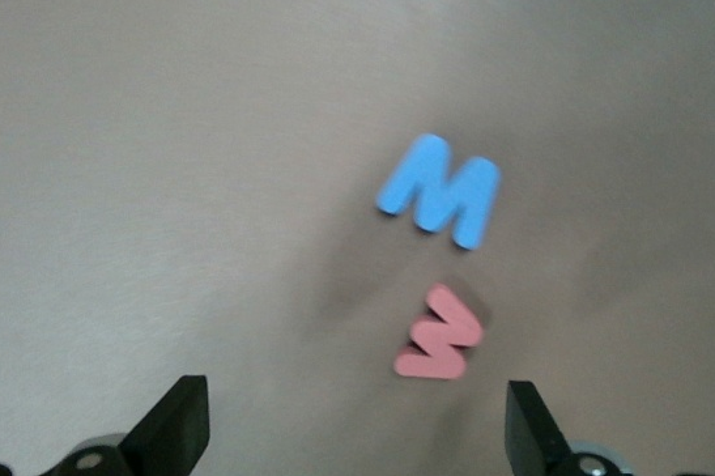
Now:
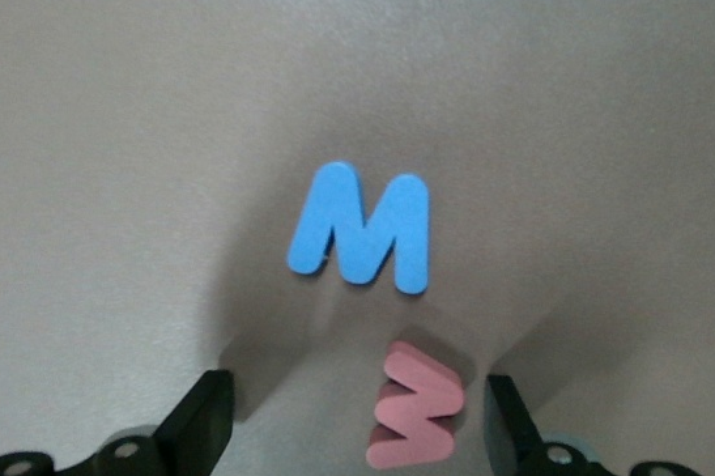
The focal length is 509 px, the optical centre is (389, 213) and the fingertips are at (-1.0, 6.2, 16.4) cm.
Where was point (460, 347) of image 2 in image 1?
[487, 298]
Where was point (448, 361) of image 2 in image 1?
[477, 307]
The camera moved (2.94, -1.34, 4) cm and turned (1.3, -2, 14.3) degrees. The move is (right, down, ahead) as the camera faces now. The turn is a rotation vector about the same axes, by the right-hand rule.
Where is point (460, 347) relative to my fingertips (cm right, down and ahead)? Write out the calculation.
Same point in image 1: (487, 298)
Lens distortion: small
With the camera's turn undone = (487, 298) rotated by (-1.3, 2, -14.3) degrees = (525, 281)
Parallax in y = 281 − 347 = -66 px
Pixels from centre = 281 − 213 = 68 px
Depth = (focal length × move down − pixels from centre × move ahead) / parallax = (509 × (-1.34) − 68 × 4) / (-66) = (-682.06 − 272) / (-66) = -954.06 / (-66) = 14.5 cm
Right of the camera = (x − centre x) × depth / focal length = (460 − 389) × 14.5 / 509 = 2.0 cm
Down from the camera = (y − centre y) × depth / focal length = (347 − 213) × 14.5 / 509 = 3.8 cm
Offset = (right, down, depth) − fingertips = (2.0, 3.8, 14.5) − (-1.0, 6.2, 16.4) = (3.0, -2.4, -1.9) cm
Between the fingers? no
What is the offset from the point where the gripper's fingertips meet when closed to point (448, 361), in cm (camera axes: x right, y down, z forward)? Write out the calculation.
Same point in image 1: (477, 307)
Lens distortion: small
With the camera's turn undone = (477, 307) rotated by (-1.3, 2, -14.3) degrees = (518, 292)
Parallax in x = 518 − 448 = 70 px
Pixels from centre = 518 − 389 = 129 px
Depth = (focal length × move right − pixels from centre × move ahead) / parallax = (509 × 2.94 − 129 × 4) / 70 = (1496.46 − 516) / 70 = 980.46 / 70 = 14.0 cm
Right of the camera = (x − centre x) × depth / focal length = (448 − 389) × 14.0 / 509 = 1.6 cm
Down from the camera = (y − centre y) × depth / focal length = (361 − 213) × 14.0 / 509 = 4.1 cm
Offset = (right, down, depth) − fingertips = (1.6, 4.1, 14.0) − (-1.0, 6.2, 16.4) = (2.6, -2.1, -2.4) cm
Between the fingers? no
